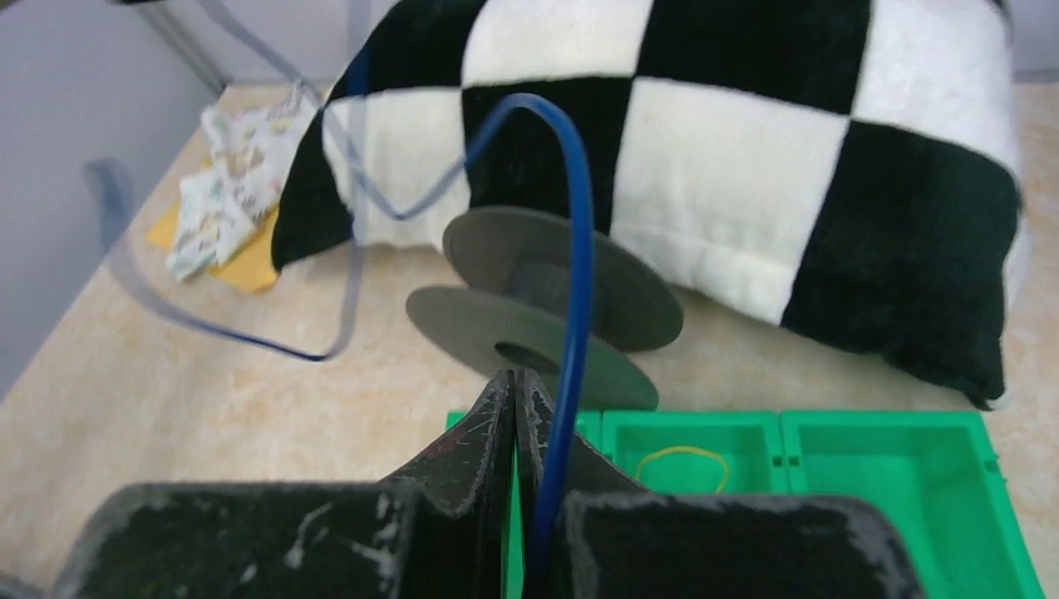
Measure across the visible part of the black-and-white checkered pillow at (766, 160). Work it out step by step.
Physical size: about 54.7 cm
Opposite edges: (344, 76), (1021, 211)
Apparent size = sqrt((1021 - 344)^2 + (211 - 76)^2) = 690 px
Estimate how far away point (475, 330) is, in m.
0.389
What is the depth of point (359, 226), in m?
0.531
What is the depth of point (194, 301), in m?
0.659
